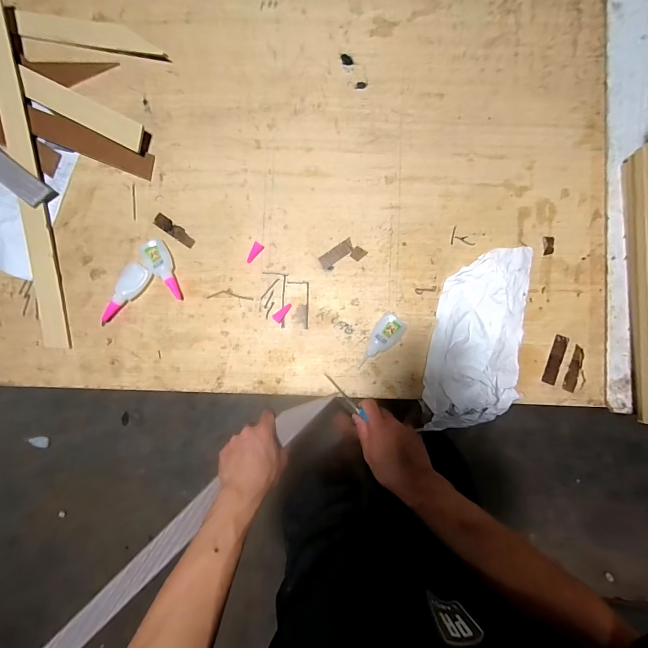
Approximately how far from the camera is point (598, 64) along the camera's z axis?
52.1 centimetres

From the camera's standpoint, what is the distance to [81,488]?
53.92 inches

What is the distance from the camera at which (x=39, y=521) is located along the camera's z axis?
1.370 m

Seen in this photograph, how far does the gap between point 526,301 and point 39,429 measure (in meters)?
1.693

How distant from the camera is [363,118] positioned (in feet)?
1.756

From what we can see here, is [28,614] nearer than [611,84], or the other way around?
[611,84]

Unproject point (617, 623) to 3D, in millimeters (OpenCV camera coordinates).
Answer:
(244, 248, 282)

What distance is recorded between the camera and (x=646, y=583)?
4.118 feet

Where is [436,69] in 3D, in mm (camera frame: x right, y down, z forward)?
(176, -399, 531)

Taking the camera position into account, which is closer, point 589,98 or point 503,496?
point 589,98

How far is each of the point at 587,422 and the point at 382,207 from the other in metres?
1.323

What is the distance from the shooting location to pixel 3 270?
1.765ft

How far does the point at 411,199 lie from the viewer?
52.8 centimetres

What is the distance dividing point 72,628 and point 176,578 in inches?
11.53

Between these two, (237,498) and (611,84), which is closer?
(237,498)

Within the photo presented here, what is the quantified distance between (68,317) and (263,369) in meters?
0.322

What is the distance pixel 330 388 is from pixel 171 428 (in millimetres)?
1115

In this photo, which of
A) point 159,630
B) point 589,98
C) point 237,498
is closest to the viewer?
point 159,630

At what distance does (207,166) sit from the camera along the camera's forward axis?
541mm

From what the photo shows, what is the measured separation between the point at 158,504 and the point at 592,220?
1602 mm

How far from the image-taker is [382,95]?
1.760ft

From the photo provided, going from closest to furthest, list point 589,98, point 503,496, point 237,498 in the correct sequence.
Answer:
point 237,498 → point 589,98 → point 503,496

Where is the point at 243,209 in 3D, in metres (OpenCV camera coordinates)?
(-0.127, -0.180, 0.534)
